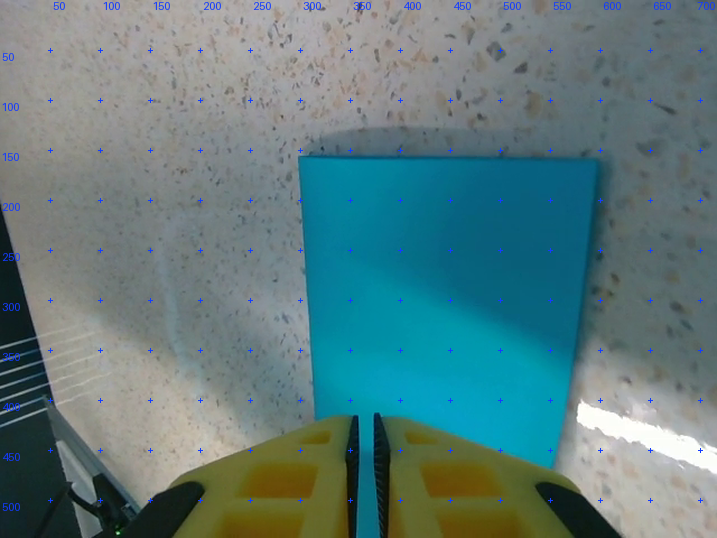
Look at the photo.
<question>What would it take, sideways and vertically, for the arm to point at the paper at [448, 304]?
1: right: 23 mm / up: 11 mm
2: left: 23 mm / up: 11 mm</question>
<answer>1</answer>
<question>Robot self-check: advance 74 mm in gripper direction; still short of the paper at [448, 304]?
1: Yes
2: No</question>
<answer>2</answer>
